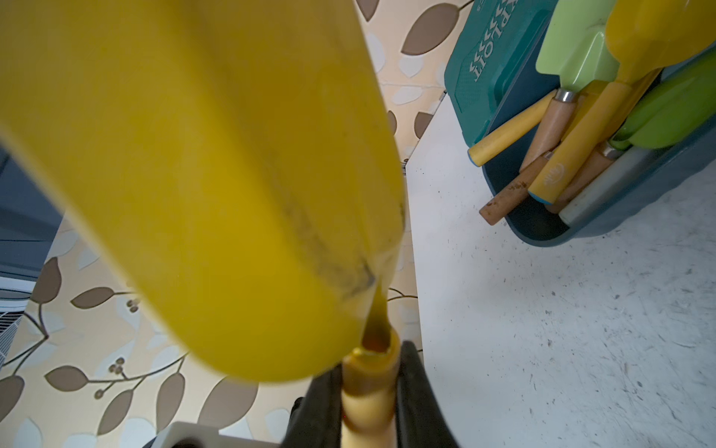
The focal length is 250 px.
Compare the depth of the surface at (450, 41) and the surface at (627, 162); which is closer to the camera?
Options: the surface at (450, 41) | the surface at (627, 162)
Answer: the surface at (627, 162)
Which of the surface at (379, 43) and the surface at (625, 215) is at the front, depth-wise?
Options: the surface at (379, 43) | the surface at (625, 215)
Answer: the surface at (625, 215)
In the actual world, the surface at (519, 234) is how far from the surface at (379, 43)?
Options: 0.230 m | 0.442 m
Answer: 0.442 m
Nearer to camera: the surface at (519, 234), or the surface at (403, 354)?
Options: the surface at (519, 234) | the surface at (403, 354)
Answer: the surface at (403, 354)
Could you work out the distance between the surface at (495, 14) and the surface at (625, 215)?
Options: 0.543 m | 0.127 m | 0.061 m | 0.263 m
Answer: 0.263 m
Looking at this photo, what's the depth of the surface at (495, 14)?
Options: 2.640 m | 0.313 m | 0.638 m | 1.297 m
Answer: 0.313 m
